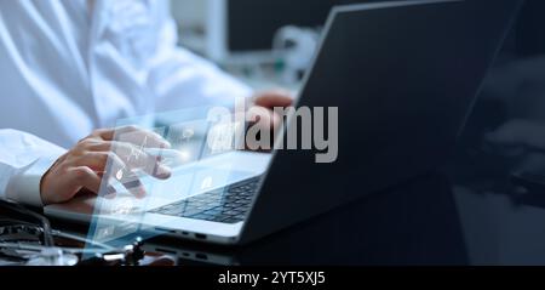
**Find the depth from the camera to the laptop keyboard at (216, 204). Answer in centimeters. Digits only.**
134.2

